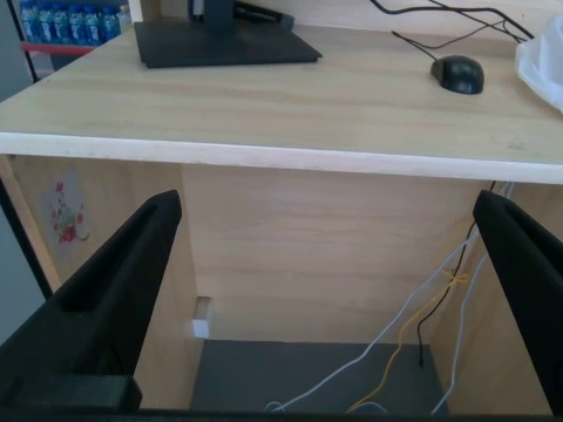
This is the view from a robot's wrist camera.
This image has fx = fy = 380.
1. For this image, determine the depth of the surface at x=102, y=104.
About 36.7 cm
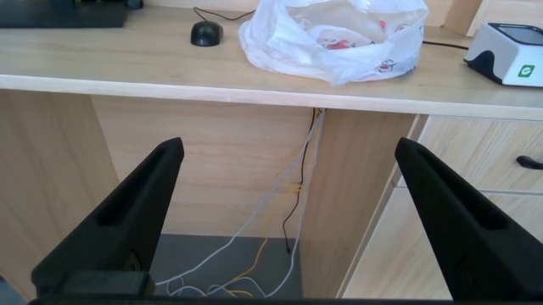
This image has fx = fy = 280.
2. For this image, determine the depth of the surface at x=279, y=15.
About 31.9 cm
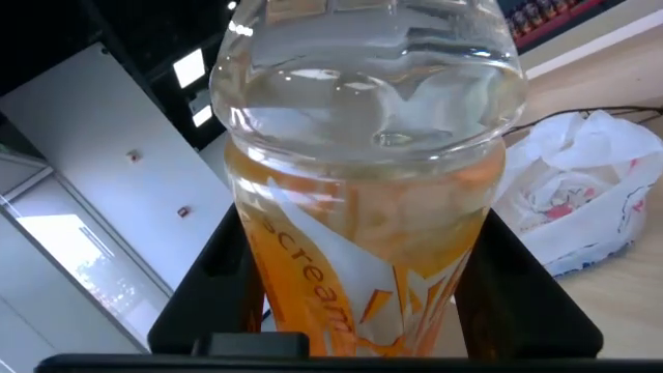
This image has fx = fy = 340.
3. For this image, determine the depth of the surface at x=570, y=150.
About 44.9 cm
